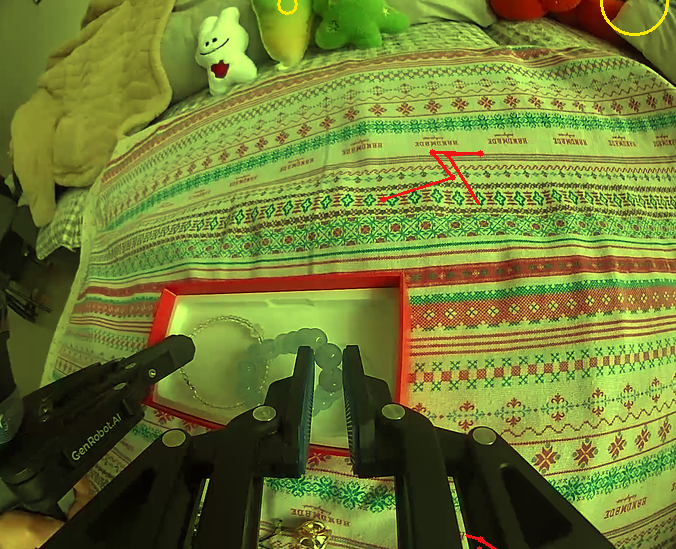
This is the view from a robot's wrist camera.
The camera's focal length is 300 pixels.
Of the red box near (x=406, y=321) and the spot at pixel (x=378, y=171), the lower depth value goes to the red box near (x=406, y=321).
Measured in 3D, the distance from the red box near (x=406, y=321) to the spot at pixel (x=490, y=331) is 0.071 meters.
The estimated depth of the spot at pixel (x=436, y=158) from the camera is 0.243 meters.
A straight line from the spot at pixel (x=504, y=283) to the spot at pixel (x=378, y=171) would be 0.145 meters long.
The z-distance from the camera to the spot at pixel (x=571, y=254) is 0.162 meters.
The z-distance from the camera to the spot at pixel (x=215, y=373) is 0.177 meters.
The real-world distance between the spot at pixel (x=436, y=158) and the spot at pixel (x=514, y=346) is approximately 0.172 meters.
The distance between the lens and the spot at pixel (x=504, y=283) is 0.178 meters.
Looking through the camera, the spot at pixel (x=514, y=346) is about 0.161 meters away.
